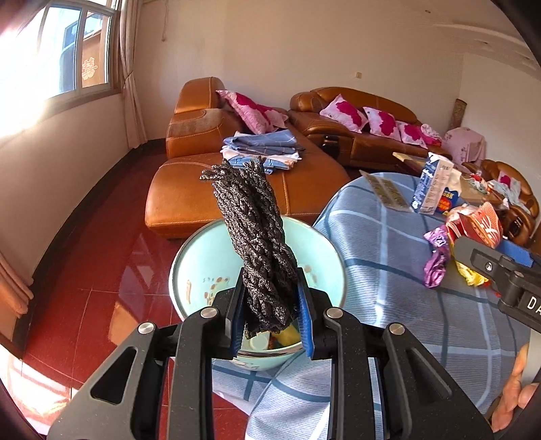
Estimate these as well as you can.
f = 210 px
**What's the distance to the surface at (351, 90) from the camera position?**
Approximately 2.13 m.

**Which is closer to where the photo was taken from, the surface at (317, 103) or the surface at (131, 299)?**
The surface at (131, 299) is closer to the camera.

**closer one? the surface at (121, 120) / the surface at (207, 314)**
Pretty sure it's the surface at (207, 314).

**hey which is further back, the surface at (420, 154) or the surface at (403, 290)**
The surface at (420, 154) lies farther out.

